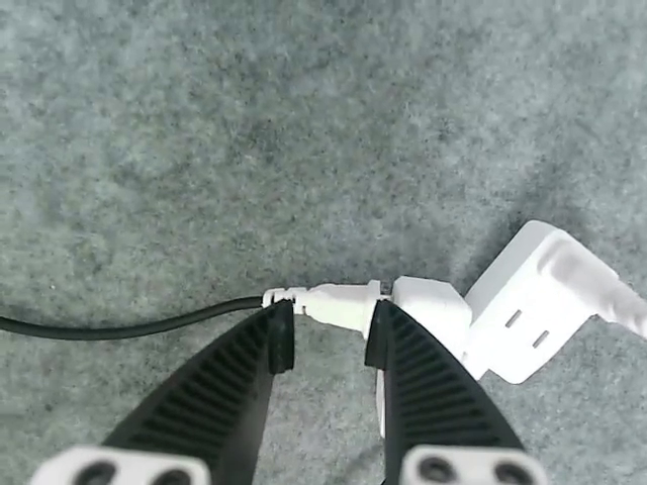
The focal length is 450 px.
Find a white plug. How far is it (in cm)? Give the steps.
Pixel: (547, 283)
Opposite edges: (503, 377), (600, 261)
Apparent size = sqrt((600 - 503)^2 + (377 - 261)^2) = 151 px
Real size: about 4.9 cm
Depth = focal length * real size / apparent size = 450 * 4.9 / 151 = 14.6 cm
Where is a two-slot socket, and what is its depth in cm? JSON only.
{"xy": [516, 317], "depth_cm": 14.6}
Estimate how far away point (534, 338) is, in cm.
14.7
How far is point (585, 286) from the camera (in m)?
0.126
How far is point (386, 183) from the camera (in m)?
0.157
